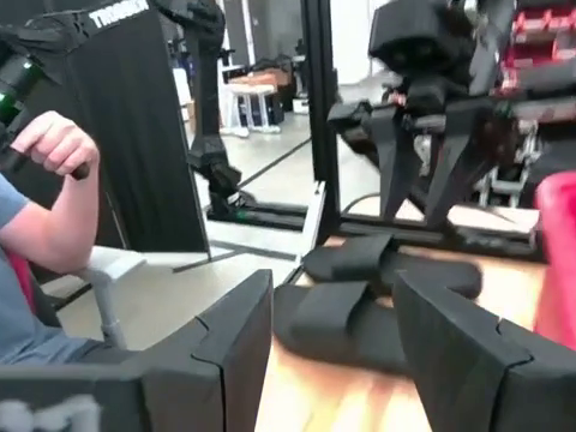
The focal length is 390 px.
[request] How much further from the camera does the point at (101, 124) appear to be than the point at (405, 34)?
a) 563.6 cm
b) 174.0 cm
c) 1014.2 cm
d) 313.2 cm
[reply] b) 174.0 cm
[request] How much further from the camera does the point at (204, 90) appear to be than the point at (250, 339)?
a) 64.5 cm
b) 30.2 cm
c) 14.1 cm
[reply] a) 64.5 cm
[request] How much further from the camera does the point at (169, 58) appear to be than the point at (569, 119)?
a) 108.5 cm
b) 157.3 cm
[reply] b) 157.3 cm
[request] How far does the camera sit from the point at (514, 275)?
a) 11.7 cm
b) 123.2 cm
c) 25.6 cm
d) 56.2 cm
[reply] d) 56.2 cm
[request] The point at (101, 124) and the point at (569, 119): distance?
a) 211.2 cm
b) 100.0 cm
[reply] a) 211.2 cm
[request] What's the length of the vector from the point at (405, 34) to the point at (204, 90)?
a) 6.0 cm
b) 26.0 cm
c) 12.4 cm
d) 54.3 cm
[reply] d) 54.3 cm
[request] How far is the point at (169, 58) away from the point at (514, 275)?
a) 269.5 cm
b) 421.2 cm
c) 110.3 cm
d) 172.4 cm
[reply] d) 172.4 cm
